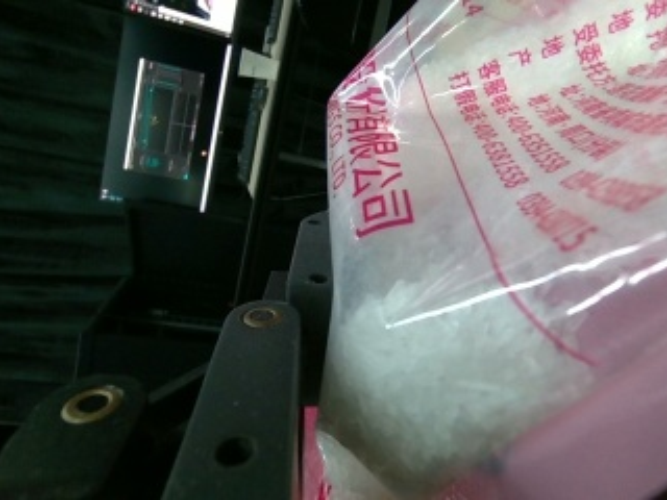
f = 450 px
[INFO] 3D dist pixel <315, 84> to pixel <267, 236>: 0.66 metres
[INFO] distance from camera to pixel <32, 192>: 2.15 metres
[INFO] camera range to pixel <13, 57>: 1.99 metres
[INFO] est. distance pixel <55, 255> to pixel <263, 180>: 1.51 metres
[INFO] camera range to pixel <55, 255>: 2.24 metres
[INFO] pixel <315, 84> depth from viewpoint: 1.87 metres
